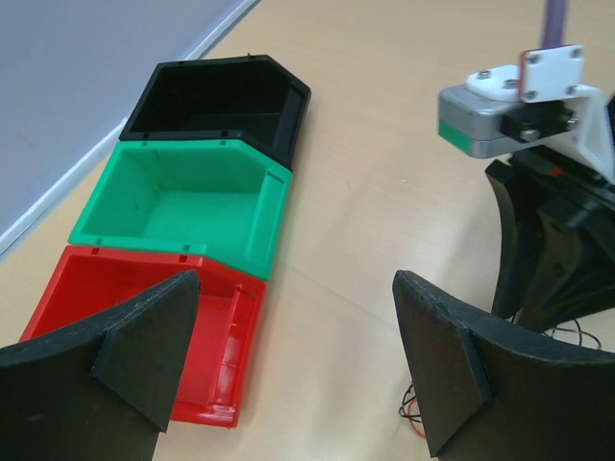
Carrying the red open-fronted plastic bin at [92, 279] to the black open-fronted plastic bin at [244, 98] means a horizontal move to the right in the frame.
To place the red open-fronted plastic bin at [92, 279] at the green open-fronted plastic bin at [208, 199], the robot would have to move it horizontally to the right in the image.
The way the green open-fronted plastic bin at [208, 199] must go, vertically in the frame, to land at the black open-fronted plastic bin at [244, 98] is up.
